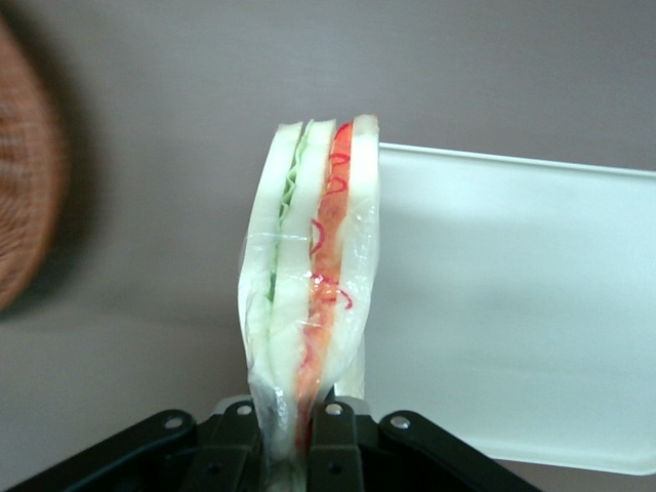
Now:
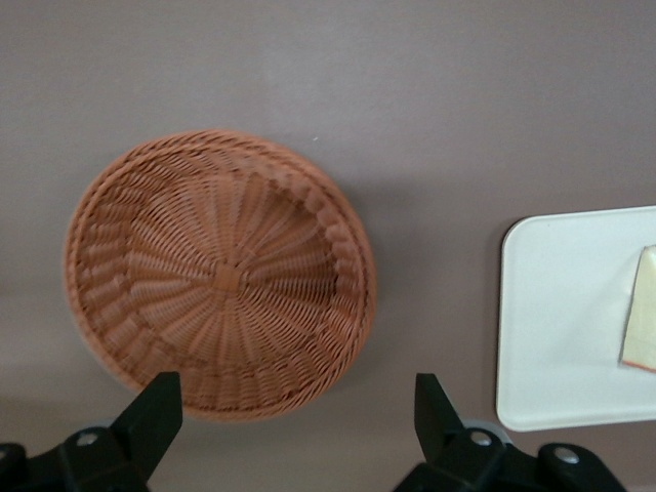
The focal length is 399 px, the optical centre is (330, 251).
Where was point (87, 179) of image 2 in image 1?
out of view
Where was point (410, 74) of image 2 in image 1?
out of view
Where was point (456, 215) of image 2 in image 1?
[215, 120]
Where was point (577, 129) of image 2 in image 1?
[386, 25]
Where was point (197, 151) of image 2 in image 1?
out of view
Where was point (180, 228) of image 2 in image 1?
out of view
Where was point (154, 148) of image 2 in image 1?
out of view
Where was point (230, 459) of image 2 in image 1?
out of view
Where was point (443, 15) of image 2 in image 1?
out of view
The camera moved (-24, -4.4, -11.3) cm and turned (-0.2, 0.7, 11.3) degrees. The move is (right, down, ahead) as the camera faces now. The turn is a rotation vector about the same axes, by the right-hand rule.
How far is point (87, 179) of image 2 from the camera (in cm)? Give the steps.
In image 1: out of view, so can't triangulate
Estimated depth ~ 39.6 cm
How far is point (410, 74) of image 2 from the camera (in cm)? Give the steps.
In image 1: out of view, so can't triangulate
Estimated depth ~ 37.4 cm
